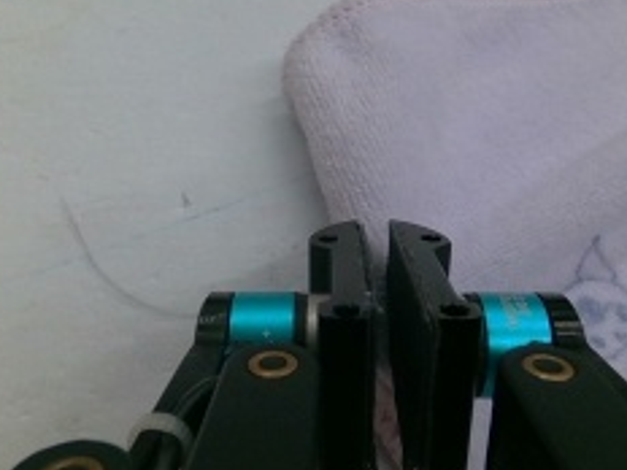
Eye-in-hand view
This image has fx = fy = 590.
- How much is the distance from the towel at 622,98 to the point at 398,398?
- The distance is about 0.116 m.
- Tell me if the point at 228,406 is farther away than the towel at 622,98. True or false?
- false
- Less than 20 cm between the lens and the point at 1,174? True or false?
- true
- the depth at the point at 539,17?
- Around 0.165 m.
